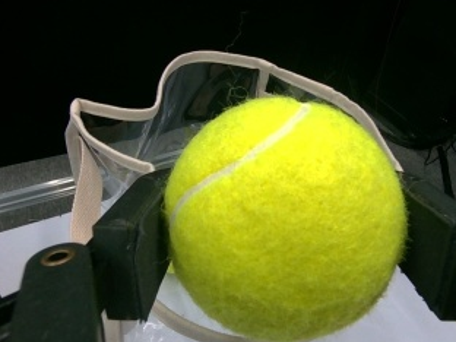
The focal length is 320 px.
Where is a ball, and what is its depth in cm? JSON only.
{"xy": [285, 215], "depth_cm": 6.6}
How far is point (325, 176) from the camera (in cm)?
6.7
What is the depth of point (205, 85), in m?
0.333
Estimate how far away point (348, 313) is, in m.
0.073
